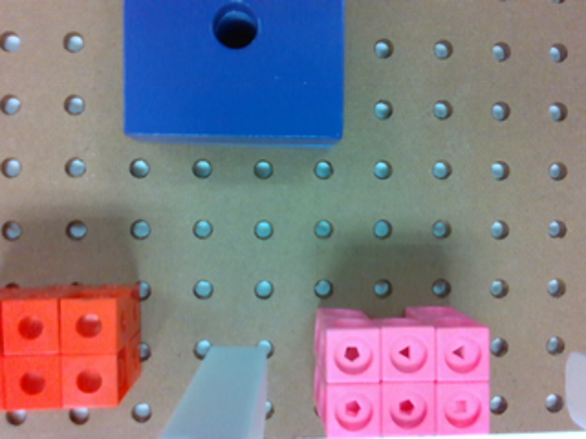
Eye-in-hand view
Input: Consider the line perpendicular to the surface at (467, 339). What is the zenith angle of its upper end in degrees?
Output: approximately 17°
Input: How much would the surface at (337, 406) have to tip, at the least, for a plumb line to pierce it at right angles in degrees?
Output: approximately 7°
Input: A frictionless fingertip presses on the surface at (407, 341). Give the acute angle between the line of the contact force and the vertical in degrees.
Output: approximately 23°
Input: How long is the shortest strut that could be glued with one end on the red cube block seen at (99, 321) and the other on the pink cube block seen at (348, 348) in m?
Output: approximately 0.069 m
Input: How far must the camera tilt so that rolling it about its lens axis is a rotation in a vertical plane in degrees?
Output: approximately 86°
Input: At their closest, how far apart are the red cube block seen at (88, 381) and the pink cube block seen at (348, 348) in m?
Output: approximately 0.069 m
